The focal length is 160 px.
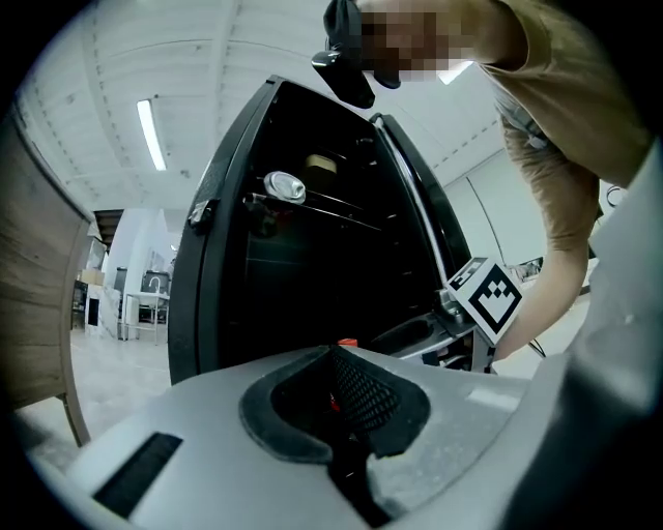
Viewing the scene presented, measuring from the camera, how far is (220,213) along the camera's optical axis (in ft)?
0.352

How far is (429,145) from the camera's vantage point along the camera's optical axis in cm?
222.0

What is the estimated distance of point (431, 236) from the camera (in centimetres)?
28.8

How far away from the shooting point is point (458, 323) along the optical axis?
0.458ft

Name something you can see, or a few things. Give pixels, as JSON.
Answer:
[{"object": "fridge", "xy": [312, 281]}]

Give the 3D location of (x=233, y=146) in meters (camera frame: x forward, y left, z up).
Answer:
(0.130, 0.110, 0.132)

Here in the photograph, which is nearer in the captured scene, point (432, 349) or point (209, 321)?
point (209, 321)

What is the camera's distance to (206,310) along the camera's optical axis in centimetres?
8.6

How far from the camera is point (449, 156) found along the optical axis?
2423 millimetres

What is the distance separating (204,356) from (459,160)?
411.2 centimetres

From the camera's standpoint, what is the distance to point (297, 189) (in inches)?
8.26

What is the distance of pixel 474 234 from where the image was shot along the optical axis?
7.921 feet

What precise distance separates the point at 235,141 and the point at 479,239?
12.008 ft

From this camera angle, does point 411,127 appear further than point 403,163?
Yes

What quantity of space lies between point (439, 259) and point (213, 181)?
35.9 centimetres

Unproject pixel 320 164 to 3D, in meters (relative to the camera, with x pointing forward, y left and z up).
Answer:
(0.439, 0.042, 0.320)

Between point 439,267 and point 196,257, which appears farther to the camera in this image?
point 439,267

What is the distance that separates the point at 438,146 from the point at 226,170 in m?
3.686
